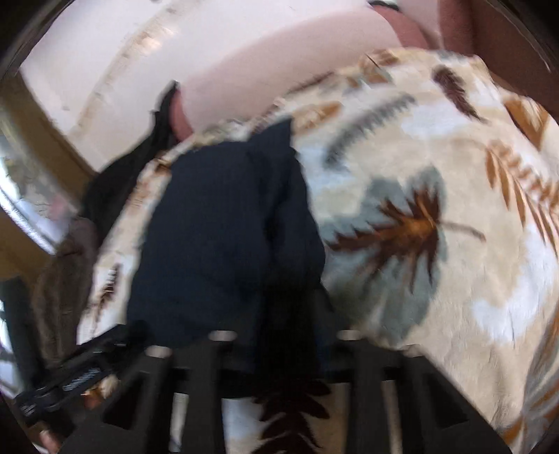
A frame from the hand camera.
Prompt: Give me the range from the camera to point [346, 256]. Give it in mm.
Response: 150

Prompt: Between point [299, 365] and point [140, 226], how much farther out is the latter in mm?
Response: 266

Prompt: Which is at a greater distance from the camera, point [400, 160] or point [339, 78]?
Response: point [339, 78]

